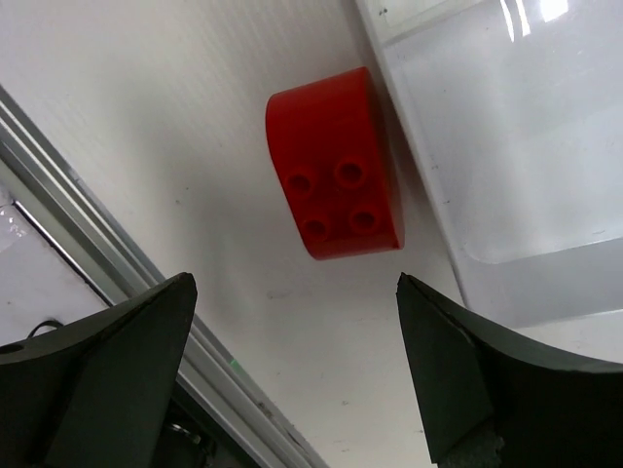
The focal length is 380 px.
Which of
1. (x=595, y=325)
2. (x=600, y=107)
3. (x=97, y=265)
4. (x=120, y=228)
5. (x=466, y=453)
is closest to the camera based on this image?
(x=466, y=453)

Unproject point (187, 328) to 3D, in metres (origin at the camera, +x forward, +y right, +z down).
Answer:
(0.144, -0.047, 0.033)

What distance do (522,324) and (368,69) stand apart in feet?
0.439

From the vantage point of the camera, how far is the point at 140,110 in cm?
15.9

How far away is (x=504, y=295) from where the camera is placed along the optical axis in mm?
170

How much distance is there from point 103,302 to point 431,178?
0.204 meters

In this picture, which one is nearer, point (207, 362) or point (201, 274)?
point (201, 274)

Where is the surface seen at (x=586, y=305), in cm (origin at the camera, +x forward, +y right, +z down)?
(16.4, 11.9, 2.9)

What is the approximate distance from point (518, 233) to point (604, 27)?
0.072 m

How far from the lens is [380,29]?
0.123 m

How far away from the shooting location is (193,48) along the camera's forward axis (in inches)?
5.53

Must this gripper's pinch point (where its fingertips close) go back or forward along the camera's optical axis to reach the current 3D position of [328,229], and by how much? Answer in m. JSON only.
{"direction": "back", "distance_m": 0.023}

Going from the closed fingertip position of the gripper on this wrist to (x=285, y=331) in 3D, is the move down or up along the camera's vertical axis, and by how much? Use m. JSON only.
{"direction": "down", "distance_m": 0.035}

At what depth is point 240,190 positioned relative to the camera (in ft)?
0.559

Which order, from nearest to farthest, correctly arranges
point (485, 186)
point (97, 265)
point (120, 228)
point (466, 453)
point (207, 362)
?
point (466, 453)
point (485, 186)
point (120, 228)
point (97, 265)
point (207, 362)

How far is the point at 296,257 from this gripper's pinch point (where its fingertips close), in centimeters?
3.6

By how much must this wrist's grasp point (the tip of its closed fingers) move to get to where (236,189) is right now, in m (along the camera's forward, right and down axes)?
(0.021, -0.028, -0.039)

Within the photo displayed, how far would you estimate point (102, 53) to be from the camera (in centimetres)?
14.9

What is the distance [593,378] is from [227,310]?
19.1 centimetres

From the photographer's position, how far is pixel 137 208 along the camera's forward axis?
0.621 feet

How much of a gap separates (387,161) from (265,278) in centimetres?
9.6

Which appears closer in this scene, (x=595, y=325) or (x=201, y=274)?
(x=595, y=325)

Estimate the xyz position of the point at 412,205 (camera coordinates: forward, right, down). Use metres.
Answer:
(0.156, 0.041, -0.014)

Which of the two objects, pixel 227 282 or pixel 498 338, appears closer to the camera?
pixel 498 338

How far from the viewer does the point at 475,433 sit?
3.15 inches

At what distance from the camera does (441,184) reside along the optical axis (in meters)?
0.148
